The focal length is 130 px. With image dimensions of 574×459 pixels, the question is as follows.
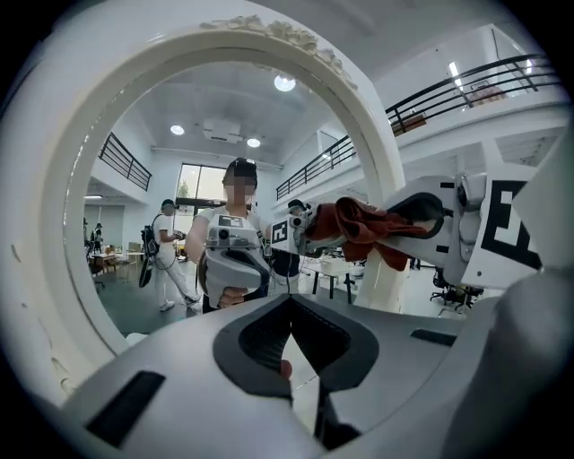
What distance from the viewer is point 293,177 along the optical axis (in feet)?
17.261

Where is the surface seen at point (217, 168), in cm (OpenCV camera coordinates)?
(-324.5, -274.5, 555.1)

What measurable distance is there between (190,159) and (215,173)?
4.238 feet

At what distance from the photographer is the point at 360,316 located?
0.062 m

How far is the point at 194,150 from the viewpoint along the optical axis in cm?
443.9

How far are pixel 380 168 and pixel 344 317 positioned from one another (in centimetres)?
27.3

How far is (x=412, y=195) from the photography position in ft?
0.401

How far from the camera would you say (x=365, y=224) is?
0.133 m

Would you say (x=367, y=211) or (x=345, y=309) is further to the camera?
(x=367, y=211)

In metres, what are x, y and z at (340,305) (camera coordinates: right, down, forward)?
(0.036, 0.053, 0.081)

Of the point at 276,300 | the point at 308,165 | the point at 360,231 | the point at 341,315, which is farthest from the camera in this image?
the point at 308,165

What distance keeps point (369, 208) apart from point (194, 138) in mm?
6519

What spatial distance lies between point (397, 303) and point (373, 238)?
0.689ft

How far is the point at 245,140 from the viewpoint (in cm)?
491.6

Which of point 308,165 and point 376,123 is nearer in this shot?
point 376,123

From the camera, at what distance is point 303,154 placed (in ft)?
15.641

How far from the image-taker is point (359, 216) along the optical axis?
13.8cm
